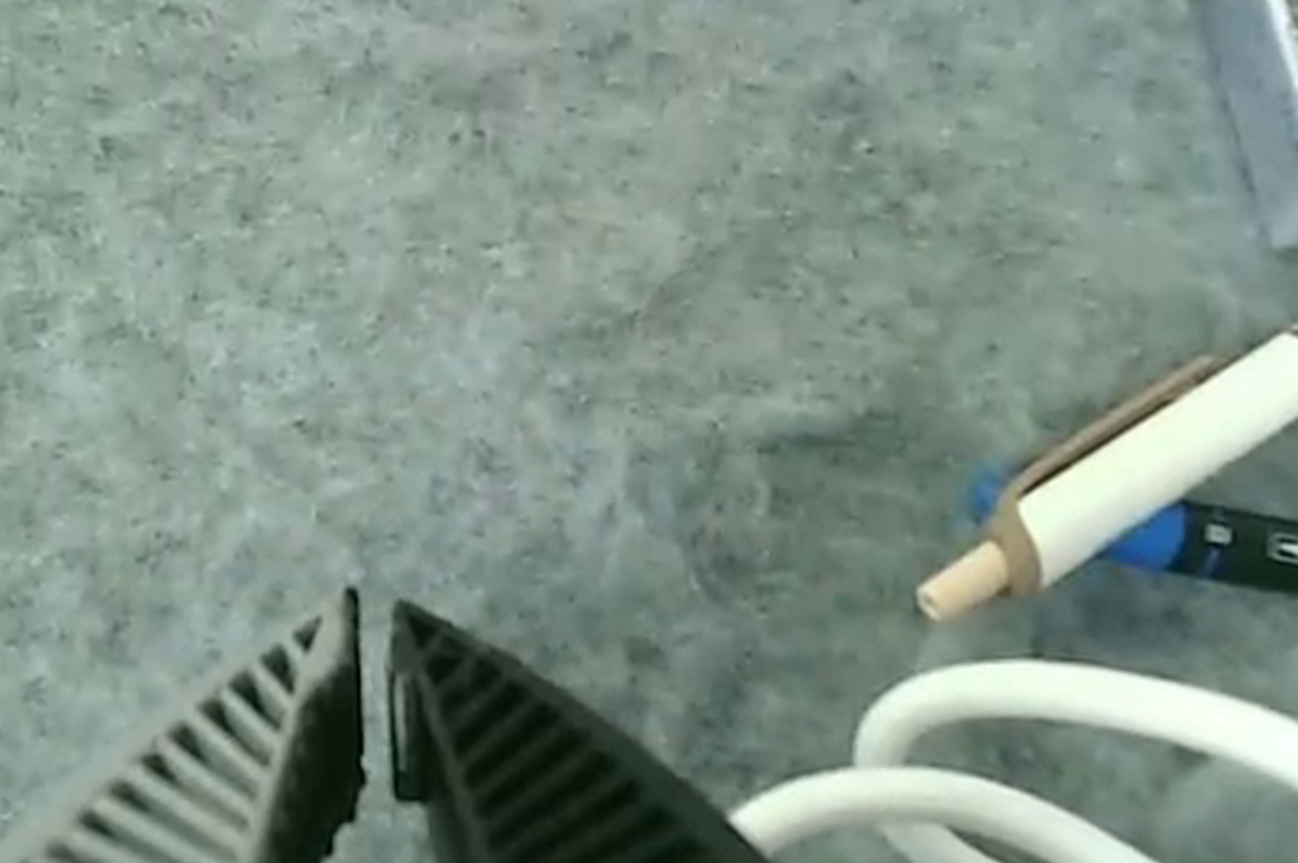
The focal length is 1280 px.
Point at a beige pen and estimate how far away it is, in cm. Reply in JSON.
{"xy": [1197, 427], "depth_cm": 16.5}
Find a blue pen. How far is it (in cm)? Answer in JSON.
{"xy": [1253, 543], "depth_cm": 16.4}
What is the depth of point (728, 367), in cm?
18.5
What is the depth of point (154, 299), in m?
0.20
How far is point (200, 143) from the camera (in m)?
0.20
